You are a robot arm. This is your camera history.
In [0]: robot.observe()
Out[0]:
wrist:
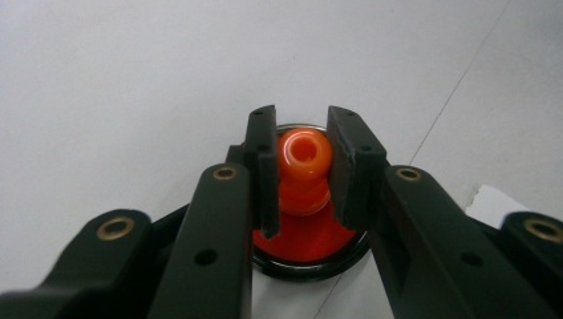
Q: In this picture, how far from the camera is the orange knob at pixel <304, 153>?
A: The depth is 3.9 inches.
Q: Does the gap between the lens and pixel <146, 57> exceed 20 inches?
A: No
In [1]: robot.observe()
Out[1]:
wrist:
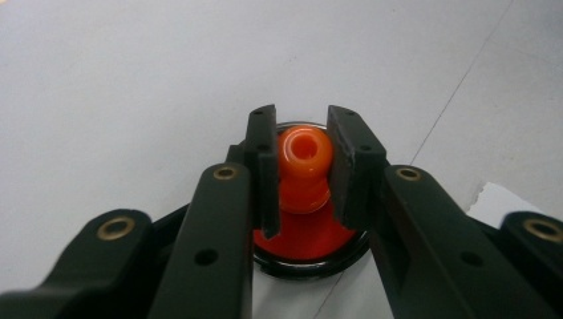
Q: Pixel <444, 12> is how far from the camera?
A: 7.5 inches, roughly.
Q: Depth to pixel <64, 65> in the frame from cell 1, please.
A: Looks like 6.9 inches.
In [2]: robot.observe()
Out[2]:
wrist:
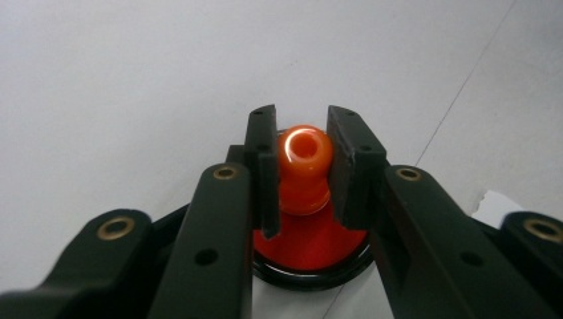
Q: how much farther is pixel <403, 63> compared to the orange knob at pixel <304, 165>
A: Depth difference is 3.0 inches.
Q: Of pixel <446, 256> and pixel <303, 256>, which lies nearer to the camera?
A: That would be pixel <446, 256>.
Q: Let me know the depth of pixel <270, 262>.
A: Somewhere near 4.0 inches.
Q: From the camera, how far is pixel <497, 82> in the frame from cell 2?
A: 6.4 inches from the camera.
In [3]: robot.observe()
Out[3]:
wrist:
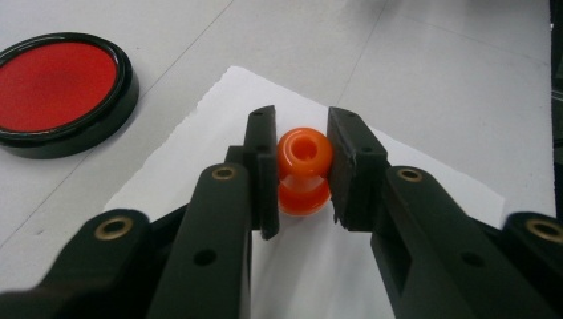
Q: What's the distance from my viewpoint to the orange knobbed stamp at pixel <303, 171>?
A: Maybe 3.7 inches.
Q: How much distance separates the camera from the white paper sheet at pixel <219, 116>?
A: Depth: 5.6 inches.
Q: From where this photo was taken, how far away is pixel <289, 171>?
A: It's about 3.8 inches away.
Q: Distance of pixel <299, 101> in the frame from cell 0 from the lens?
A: Approximately 6.2 inches.
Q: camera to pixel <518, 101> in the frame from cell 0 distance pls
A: Maybe 6.1 inches.
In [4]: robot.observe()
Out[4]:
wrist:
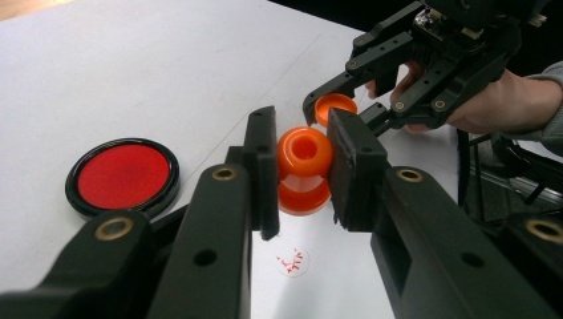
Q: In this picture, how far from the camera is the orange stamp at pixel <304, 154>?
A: It's roughly 3.9 inches from the lens.
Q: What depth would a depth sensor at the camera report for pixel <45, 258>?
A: Looks like 6.3 inches.
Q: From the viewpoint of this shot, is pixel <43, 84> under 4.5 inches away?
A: No
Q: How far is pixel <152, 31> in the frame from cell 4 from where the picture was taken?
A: I'd say 13.8 inches.
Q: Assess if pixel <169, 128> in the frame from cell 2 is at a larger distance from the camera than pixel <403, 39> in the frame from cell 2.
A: No
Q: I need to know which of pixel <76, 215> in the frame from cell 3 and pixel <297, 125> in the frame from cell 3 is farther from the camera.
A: I think pixel <297, 125> in the frame from cell 3.
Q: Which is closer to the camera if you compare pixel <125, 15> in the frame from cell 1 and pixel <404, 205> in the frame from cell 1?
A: Pixel <404, 205> in the frame from cell 1 is the nearer one.
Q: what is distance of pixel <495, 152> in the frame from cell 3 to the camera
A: About 5.6 inches.
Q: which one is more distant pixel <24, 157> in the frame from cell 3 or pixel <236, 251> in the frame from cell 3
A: Looks like pixel <24, 157> in the frame from cell 3.
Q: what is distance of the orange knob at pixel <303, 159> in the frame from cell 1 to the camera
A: Roughly 3.8 inches.
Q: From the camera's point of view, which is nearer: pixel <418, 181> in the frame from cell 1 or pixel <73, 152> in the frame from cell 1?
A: Pixel <418, 181> in the frame from cell 1 is in front.
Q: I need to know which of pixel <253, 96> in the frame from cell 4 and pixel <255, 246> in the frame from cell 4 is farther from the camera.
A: Farther: pixel <253, 96> in the frame from cell 4
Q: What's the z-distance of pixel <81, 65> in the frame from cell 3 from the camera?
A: I'd estimate 5.5 inches.
